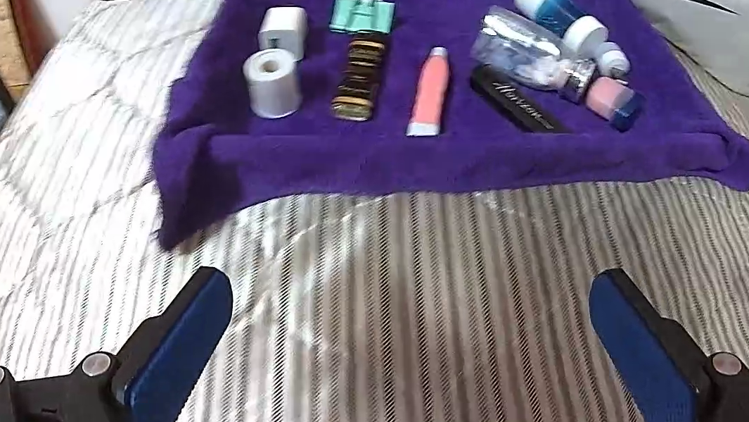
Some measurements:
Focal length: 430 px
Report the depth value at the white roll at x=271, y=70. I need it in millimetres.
245 mm.

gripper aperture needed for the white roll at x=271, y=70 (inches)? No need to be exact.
1 in.

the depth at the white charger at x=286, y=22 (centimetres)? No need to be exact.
27 cm.

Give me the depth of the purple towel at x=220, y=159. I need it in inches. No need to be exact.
8 in.

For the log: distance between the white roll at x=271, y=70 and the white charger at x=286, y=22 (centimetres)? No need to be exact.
4 cm.

